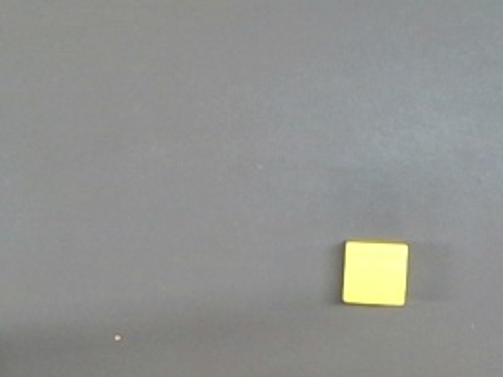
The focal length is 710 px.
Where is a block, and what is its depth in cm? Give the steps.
Pixel: (375, 273)
Endpoints: (342, 271), (407, 275)
Size in the image = sqrt((407 - 342)**2 + (275 - 271)**2) = 65 px
Real size ~ 5.2 cm
Distance from the camera = focal length * real size / size in the image = 710 * 5.2 / 65 = 56.8 cm
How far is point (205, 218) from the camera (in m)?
0.615
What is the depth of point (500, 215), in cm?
60.6
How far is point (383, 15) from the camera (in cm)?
58.8
